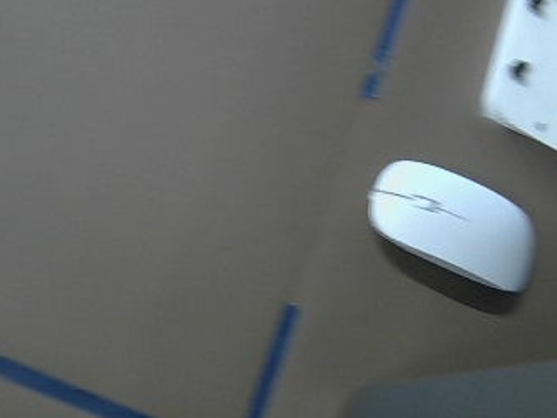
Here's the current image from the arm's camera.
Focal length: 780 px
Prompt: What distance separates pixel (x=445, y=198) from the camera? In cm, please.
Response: Approx. 48.2cm

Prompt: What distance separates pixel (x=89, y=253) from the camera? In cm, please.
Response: Approx. 40.6cm

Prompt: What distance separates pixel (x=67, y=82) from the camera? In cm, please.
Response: Approx. 42.8cm

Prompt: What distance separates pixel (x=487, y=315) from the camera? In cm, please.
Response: Approx. 48.7cm

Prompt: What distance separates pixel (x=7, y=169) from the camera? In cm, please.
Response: Approx. 40.3cm

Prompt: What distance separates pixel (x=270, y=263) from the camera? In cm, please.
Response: Approx. 44.3cm

